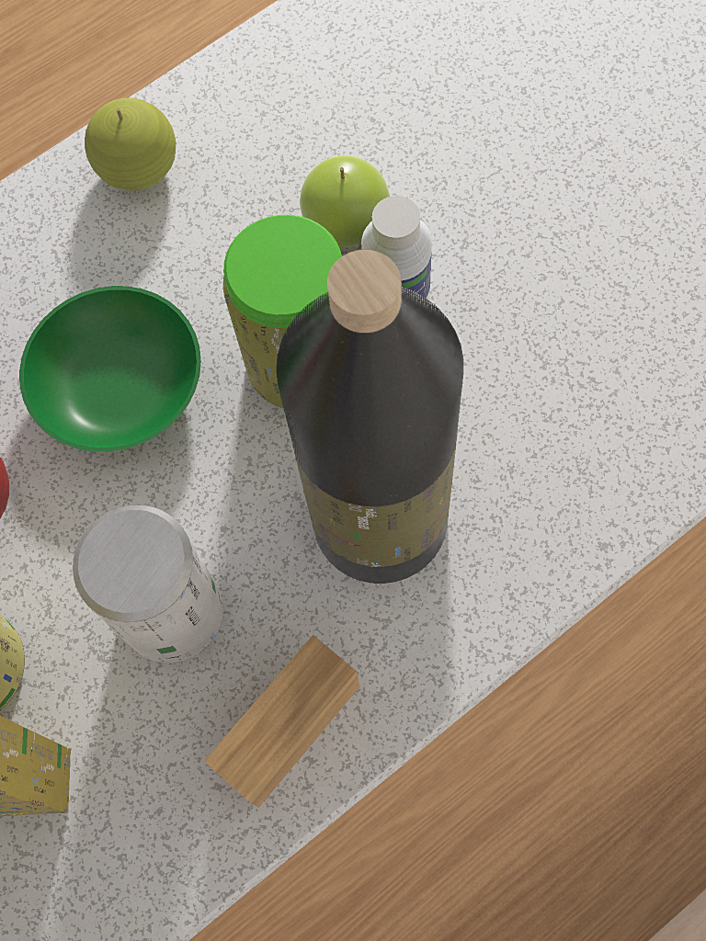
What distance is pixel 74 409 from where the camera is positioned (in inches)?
31.61

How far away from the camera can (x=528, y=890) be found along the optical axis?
4.551ft

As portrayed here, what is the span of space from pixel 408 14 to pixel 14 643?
554mm

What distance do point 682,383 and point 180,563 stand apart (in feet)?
1.21

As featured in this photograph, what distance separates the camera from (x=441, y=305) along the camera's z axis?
825 millimetres

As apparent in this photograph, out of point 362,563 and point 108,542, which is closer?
point 108,542

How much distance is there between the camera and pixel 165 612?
2.097 ft

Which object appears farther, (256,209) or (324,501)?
(256,209)

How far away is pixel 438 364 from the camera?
20.90 inches

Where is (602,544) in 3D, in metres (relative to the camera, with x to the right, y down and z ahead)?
(0.160, 0.047, 0.760)

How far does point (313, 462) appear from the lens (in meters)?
0.58

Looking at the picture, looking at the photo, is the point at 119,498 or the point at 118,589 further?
the point at 119,498

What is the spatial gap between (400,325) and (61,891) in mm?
416

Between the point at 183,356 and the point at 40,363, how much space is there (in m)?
0.10

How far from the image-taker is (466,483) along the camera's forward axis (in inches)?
30.64

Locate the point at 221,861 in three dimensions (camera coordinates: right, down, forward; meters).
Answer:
(-0.078, 0.232, 0.703)

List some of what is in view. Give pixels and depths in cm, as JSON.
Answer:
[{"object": "can", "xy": [148, 583], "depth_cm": 63.7}, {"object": "bowl", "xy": [109, 368], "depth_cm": 81.4}]

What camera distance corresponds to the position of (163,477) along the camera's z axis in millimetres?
789
